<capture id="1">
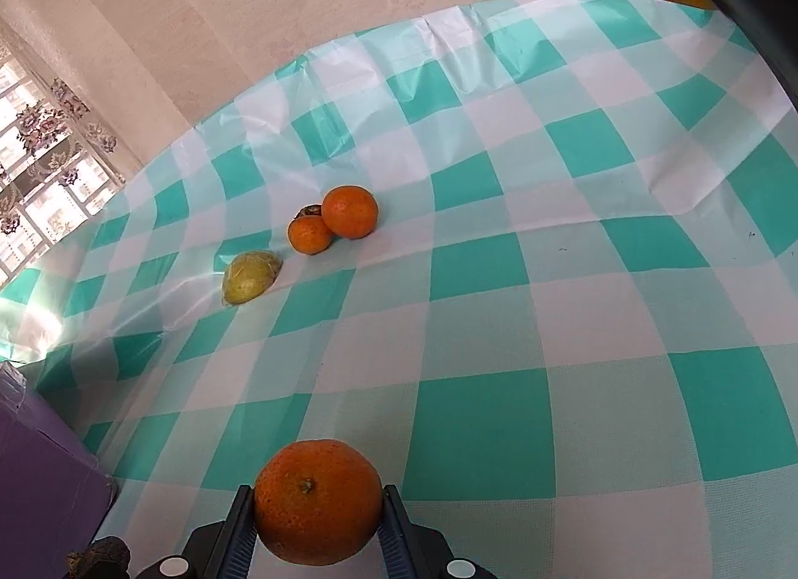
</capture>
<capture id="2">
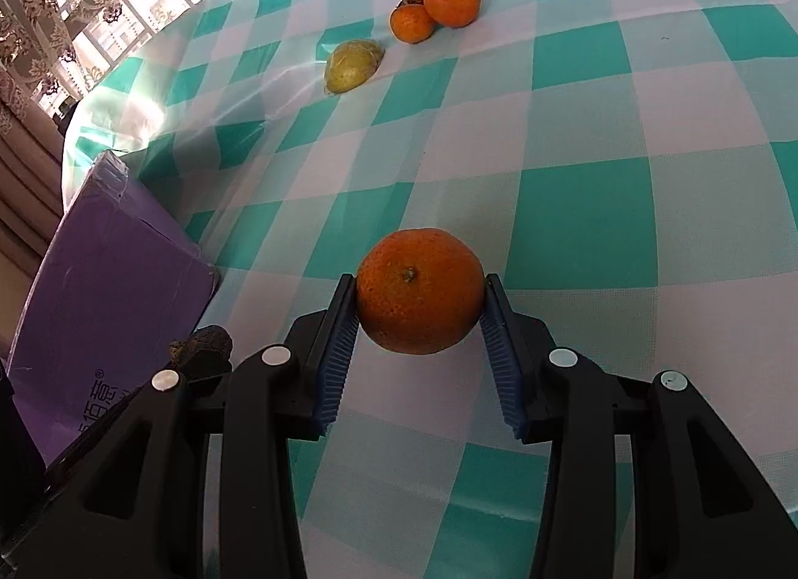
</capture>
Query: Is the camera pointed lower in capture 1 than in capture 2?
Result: No
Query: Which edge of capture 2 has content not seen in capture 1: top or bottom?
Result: Bottom
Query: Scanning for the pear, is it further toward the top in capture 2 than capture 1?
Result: Yes
